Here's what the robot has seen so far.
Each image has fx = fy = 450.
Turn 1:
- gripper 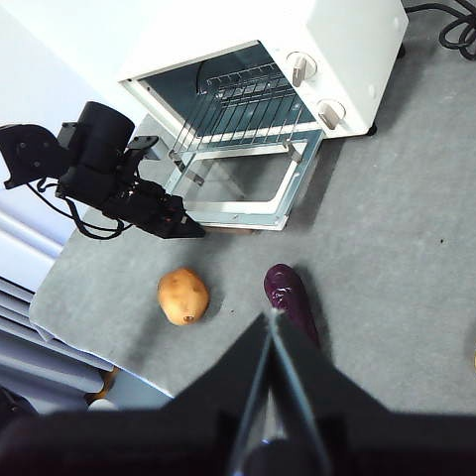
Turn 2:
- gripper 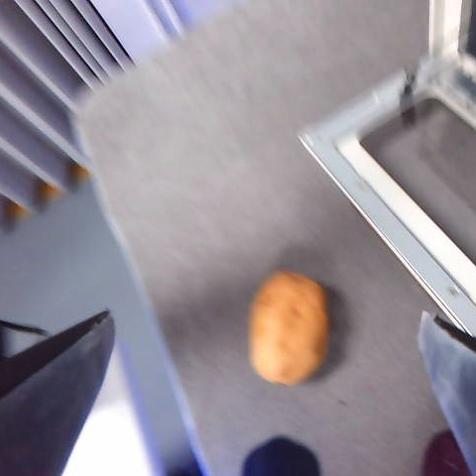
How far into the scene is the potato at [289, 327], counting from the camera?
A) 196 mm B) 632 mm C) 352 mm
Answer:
C
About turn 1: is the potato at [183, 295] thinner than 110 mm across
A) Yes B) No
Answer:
A
